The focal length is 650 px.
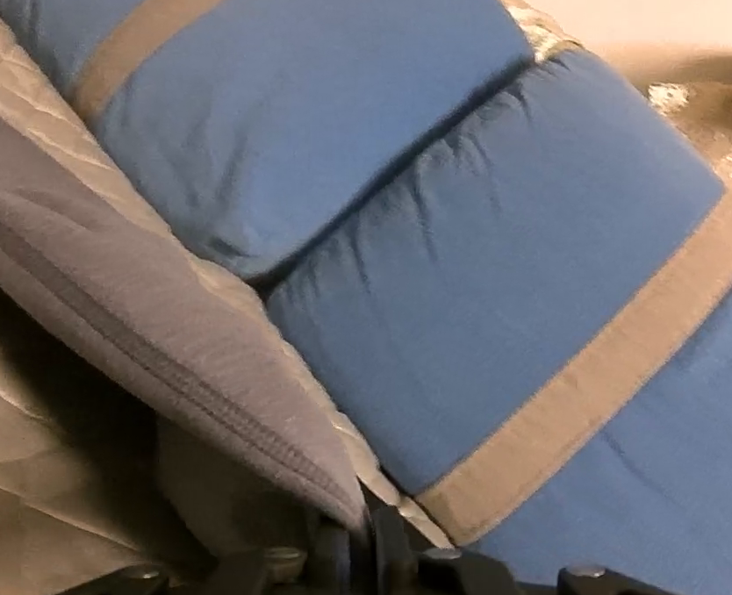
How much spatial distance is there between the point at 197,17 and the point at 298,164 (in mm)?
140

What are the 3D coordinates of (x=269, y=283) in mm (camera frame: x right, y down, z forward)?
(-68, -10, 457)

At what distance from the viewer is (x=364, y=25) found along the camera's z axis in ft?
1.47

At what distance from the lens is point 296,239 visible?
1.446 ft

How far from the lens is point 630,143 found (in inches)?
16.89

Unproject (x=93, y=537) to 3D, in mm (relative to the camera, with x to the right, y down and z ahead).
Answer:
(-94, 80, 198)

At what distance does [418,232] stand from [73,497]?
0.898ft

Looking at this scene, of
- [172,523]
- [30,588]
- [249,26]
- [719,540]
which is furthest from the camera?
[249,26]

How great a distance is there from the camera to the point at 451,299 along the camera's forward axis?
1.325 ft

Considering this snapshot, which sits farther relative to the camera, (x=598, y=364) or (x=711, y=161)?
(x=711, y=161)

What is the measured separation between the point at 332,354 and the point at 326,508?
0.29m

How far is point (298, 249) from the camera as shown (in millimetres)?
449

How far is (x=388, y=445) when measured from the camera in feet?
1.31

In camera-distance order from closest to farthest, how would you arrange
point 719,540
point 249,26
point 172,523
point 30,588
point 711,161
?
point 30,588, point 172,523, point 719,540, point 249,26, point 711,161

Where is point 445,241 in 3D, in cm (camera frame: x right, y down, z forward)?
(5.0, -3.6, 41.2)

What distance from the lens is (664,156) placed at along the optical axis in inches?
16.95

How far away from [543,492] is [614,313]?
121 millimetres

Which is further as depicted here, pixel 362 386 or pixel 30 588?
pixel 362 386

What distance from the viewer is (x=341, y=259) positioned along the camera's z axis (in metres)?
0.42

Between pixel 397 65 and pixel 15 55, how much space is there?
30.3 centimetres

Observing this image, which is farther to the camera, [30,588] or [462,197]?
[462,197]

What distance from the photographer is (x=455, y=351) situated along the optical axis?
1.305 ft

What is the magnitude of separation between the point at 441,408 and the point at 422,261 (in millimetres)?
92
